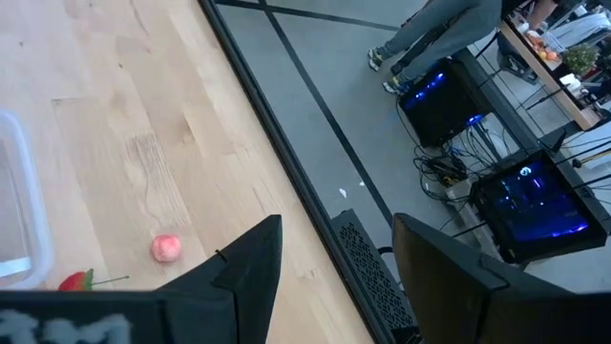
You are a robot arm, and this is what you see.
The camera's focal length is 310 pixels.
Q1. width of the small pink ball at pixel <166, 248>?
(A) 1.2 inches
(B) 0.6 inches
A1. (A) 1.2 inches

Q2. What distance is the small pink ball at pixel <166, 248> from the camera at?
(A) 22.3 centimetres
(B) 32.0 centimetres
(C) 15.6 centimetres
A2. (B) 32.0 centimetres

